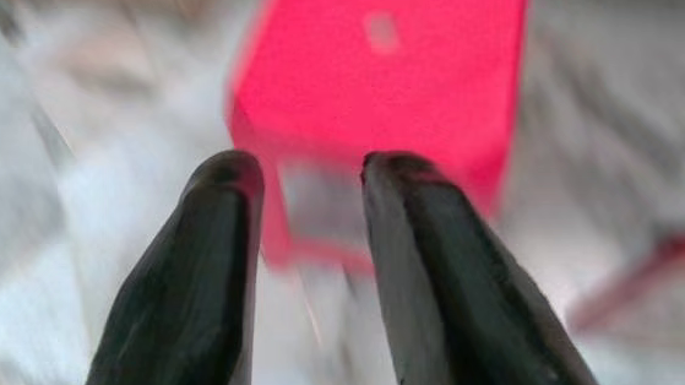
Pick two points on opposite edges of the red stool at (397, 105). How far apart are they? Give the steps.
Physical size ≈ 25.3 cm
Edges: (231, 89), (513, 117)
Size in pixels = sqrt((513 - 231)^2 + (117 - 89)^2) = 283 px
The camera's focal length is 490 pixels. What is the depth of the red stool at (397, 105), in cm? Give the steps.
Depth = focal length * physical size / size in pixels = 490 * 25.3 / 283 = 43.8 cm
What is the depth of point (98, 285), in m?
0.878
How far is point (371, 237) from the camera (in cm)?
9.3
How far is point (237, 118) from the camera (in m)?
0.468
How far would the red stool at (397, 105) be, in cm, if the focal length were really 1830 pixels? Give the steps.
Depth = focal length * physical size / size in pixels = 1830 * 25.3 / 283 = 163.6 cm
